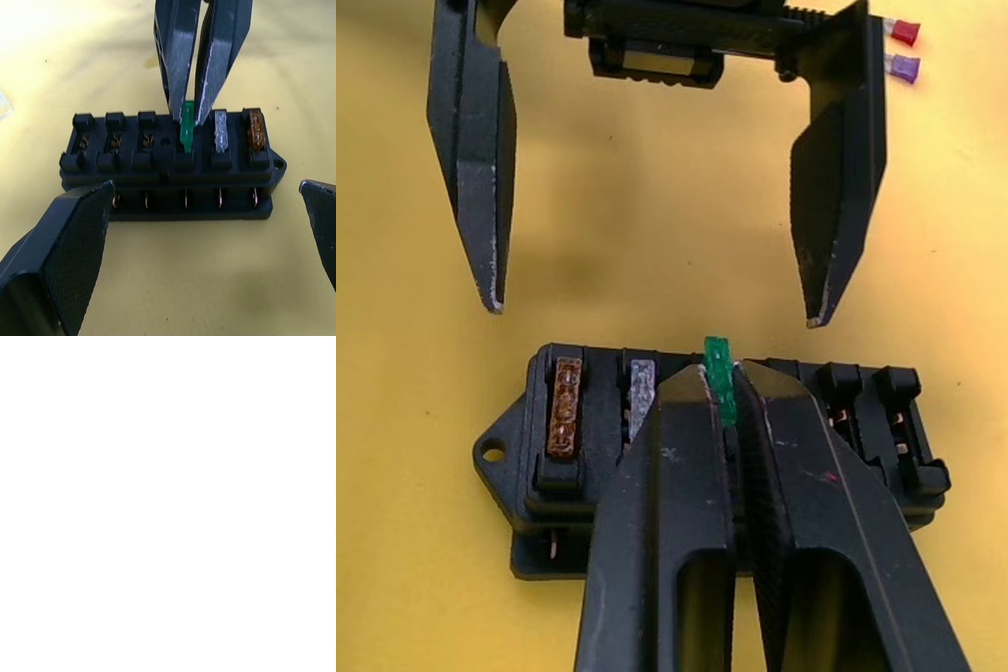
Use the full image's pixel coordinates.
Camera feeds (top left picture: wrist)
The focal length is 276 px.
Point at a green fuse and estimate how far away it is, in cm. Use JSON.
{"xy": [187, 129], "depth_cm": 10.6}
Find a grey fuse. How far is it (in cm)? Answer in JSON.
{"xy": [221, 130], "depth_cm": 11.3}
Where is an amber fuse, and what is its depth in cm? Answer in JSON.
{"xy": [255, 130], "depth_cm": 11.3}
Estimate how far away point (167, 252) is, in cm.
12.1
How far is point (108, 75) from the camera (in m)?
0.190
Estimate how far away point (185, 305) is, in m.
0.107
